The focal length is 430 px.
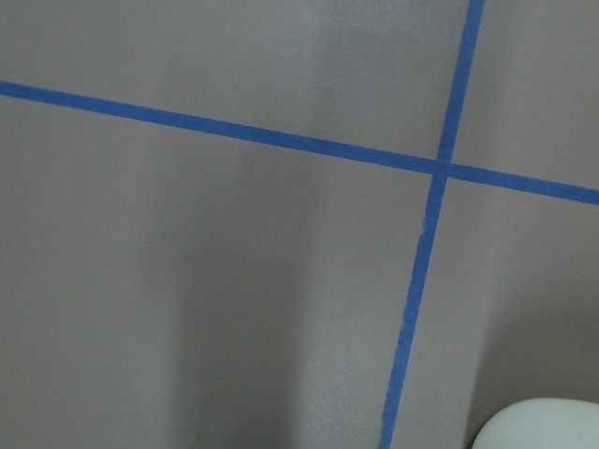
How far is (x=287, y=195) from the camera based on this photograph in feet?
1.00

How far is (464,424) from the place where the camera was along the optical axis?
0.989ft

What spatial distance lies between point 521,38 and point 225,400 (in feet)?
1.06

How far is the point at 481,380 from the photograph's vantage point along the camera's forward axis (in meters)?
0.30

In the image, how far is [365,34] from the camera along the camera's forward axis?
0.30 metres

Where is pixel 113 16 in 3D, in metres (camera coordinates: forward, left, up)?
(0.308, 0.133, 0.148)

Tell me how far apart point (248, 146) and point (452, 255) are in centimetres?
16.1

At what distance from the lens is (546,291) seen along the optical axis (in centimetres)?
29.5

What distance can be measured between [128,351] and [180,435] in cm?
7.2

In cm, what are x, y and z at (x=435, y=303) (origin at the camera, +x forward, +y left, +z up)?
(30.0, -9.4, -5.6)

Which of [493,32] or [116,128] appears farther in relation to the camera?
[116,128]

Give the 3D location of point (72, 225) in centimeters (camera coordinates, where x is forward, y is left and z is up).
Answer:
(31.6, 16.6, -0.2)

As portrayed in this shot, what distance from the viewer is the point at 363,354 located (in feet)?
1.00

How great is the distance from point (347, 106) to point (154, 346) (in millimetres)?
220

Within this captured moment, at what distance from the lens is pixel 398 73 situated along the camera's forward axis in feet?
0.97

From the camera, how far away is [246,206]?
1.006 ft

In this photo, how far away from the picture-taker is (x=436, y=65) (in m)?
0.29

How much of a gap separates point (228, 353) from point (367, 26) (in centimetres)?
24.8

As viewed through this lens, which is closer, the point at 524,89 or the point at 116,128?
the point at 524,89

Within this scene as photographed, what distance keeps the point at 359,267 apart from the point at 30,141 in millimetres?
256
